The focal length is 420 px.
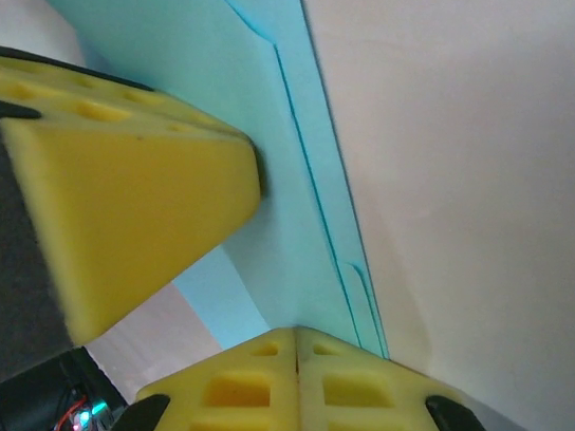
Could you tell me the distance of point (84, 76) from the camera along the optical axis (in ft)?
0.30

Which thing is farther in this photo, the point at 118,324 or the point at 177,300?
the point at 118,324

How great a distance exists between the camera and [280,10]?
0.07 metres

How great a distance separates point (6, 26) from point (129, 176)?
177 mm

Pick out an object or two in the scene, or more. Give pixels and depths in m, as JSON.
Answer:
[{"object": "creased layers", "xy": [284, 256], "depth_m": 0.088}]

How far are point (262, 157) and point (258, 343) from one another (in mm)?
37

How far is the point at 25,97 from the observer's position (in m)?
0.07

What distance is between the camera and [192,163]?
0.230 feet

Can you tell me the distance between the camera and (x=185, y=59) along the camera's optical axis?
90mm

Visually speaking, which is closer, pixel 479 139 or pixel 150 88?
pixel 479 139

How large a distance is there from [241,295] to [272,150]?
4.5cm

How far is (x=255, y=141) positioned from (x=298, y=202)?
0.59 inches

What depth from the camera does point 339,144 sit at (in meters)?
0.07

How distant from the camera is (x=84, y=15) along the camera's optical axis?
0.12 meters

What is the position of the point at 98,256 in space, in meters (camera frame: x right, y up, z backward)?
(-0.028, -0.006, -0.062)

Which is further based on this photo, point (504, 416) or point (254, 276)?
point (254, 276)

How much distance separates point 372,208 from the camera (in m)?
0.07

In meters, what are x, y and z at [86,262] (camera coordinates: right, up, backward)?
(-0.030, -0.007, -0.061)
